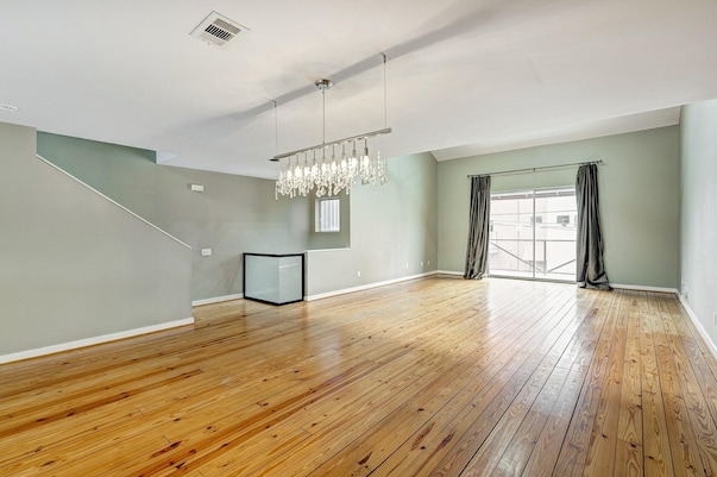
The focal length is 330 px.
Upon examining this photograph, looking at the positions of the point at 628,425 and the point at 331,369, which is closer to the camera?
the point at 628,425

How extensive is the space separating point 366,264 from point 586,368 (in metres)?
4.83

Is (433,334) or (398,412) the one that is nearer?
(398,412)

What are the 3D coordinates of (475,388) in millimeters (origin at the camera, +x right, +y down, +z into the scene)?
(961, 1233, 2691)

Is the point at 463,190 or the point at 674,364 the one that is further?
the point at 463,190

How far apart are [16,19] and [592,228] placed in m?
8.95

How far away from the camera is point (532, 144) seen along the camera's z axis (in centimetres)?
810

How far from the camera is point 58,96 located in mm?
2941

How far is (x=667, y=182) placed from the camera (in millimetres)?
6482

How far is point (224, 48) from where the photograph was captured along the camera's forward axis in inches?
87.3

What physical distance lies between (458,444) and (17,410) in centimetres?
317

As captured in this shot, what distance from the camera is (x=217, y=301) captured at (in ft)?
20.3

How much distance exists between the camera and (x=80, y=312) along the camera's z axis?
12.5 ft

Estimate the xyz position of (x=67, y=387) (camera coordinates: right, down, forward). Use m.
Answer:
(-2.49, 1.27, 2.83)

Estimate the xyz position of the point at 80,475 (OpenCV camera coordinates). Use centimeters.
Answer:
(-148, 126, 177)

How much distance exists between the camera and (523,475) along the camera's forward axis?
171cm

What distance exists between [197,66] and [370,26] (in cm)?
135

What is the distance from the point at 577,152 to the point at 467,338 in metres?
6.07

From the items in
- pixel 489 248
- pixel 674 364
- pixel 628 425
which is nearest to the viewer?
pixel 628 425

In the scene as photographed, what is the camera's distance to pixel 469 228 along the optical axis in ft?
29.7

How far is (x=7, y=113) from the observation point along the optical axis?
3227 millimetres

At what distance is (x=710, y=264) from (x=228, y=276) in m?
7.02

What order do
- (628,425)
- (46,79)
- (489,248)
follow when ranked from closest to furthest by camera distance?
(628,425) → (46,79) → (489,248)
